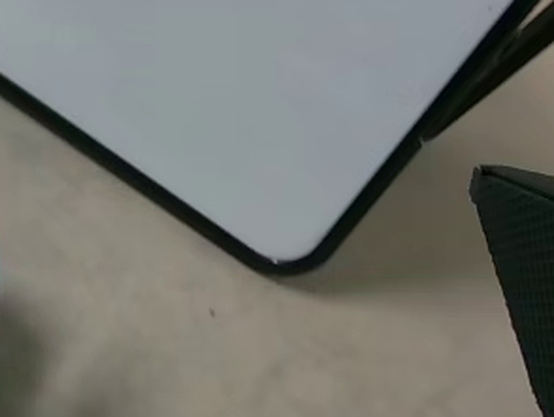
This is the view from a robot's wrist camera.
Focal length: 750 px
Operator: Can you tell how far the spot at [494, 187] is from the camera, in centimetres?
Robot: 10.2 cm.
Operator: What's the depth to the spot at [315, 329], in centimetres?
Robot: 18.4 cm.
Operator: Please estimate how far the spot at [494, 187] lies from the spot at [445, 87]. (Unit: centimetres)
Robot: 5.0 cm.
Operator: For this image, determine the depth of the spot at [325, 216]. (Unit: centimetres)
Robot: 17.0 cm.
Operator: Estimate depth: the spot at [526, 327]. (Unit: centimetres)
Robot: 9.8 cm.
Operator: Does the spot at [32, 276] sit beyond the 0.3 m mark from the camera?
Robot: No.
